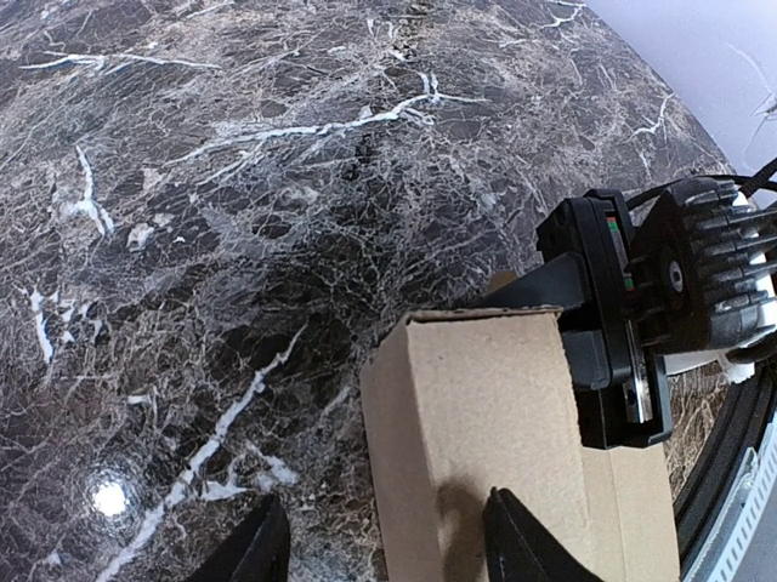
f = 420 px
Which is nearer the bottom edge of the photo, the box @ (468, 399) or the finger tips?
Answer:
The finger tips
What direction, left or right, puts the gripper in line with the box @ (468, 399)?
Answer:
Right
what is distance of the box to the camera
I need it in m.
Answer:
About 0.11 m
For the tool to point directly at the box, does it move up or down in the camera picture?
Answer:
Up
